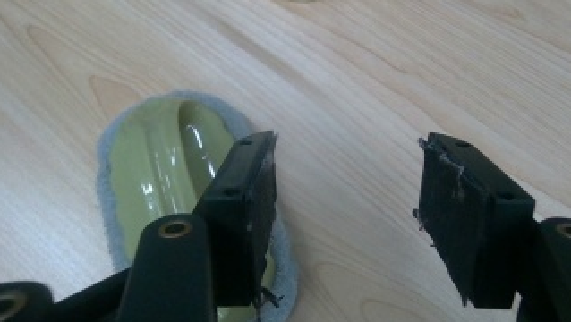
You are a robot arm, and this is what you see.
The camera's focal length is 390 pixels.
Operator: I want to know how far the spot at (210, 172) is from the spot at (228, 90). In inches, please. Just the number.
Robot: 2.8
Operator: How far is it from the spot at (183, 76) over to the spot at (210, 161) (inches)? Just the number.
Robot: 3.1
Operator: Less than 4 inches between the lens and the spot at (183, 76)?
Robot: Nope
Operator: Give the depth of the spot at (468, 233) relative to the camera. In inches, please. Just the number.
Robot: 3.1
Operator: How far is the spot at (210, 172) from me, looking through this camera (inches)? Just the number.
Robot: 7.4
